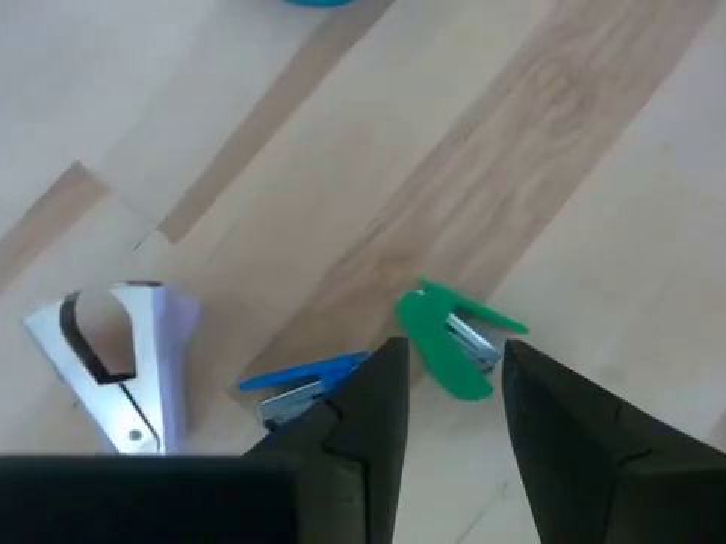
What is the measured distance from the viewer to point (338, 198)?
0.166m

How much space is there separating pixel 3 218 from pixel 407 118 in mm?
137

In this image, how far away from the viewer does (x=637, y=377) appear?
0.156 meters

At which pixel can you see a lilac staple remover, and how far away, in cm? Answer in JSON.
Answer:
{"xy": [153, 357], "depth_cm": 14.7}

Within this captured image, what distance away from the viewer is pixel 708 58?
0.537 ft

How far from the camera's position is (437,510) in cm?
15.7

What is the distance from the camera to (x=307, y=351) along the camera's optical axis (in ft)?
0.535

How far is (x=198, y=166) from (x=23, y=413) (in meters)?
0.096

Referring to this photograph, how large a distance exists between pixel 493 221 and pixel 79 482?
5.71 inches

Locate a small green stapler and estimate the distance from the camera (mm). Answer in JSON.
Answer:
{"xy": [446, 340], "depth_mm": 154}

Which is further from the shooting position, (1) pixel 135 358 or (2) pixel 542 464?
(1) pixel 135 358

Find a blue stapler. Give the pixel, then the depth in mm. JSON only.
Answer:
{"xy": [297, 384], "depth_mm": 161}

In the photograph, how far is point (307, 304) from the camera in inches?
6.47

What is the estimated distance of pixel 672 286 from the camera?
0.519 ft

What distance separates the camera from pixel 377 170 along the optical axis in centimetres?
16.7

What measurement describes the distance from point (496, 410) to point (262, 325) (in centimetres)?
8.2

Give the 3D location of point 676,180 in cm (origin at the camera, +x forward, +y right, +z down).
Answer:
(16.1, 10.9, -3.2)

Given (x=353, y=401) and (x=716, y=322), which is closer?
(x=353, y=401)

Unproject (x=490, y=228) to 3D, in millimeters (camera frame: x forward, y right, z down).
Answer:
(163, 43, -15)
